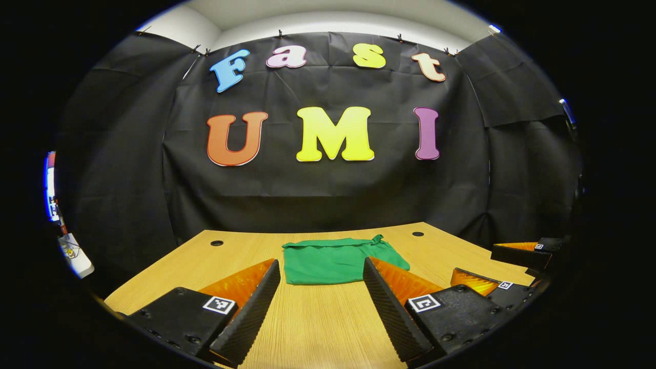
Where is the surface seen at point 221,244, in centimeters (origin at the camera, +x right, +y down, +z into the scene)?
(-40.6, 25.2, 51.1)

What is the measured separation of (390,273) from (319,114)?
0.69 meters

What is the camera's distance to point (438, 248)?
0.42 meters

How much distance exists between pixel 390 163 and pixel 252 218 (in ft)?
2.13

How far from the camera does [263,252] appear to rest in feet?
1.58

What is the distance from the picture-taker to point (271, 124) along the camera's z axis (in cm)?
64.8

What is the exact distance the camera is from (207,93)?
57.6cm

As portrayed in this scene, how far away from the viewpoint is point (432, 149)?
0.62 m

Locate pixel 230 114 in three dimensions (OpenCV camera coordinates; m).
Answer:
(-0.454, -0.395, 0.612)

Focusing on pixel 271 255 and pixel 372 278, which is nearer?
pixel 372 278

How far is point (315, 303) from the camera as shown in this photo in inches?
10.22

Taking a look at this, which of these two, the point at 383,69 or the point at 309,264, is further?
the point at 383,69

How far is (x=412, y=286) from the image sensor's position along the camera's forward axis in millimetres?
81

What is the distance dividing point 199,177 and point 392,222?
3.054ft

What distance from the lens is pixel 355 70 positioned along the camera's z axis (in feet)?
1.95

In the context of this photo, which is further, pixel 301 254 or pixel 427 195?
pixel 427 195

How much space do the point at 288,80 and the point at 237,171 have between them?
540 millimetres

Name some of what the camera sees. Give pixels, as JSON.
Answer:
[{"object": "table", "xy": [318, 317]}]
